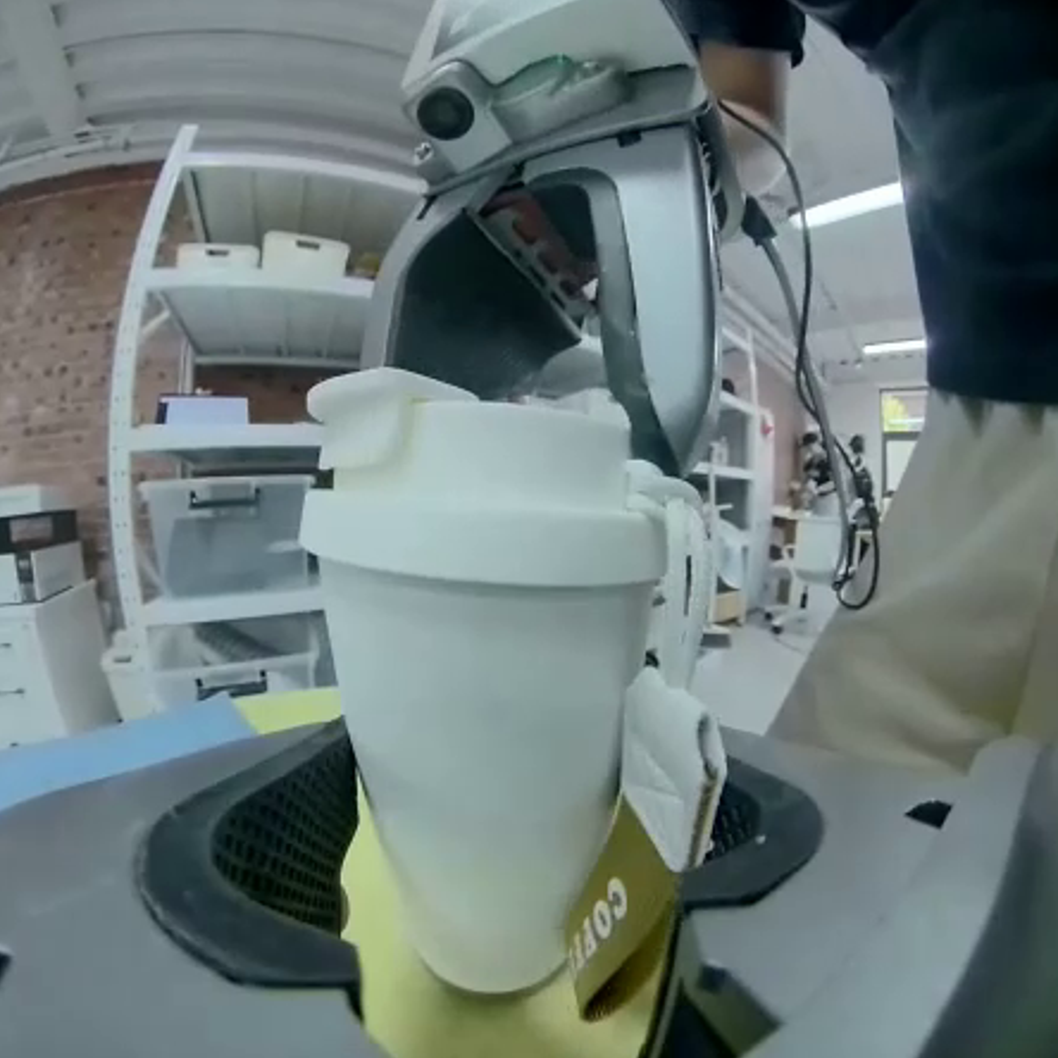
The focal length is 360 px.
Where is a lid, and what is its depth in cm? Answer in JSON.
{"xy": [451, 487], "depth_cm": 6.9}
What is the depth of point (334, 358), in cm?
136.9
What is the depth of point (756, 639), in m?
1.917
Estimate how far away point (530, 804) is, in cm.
8.3
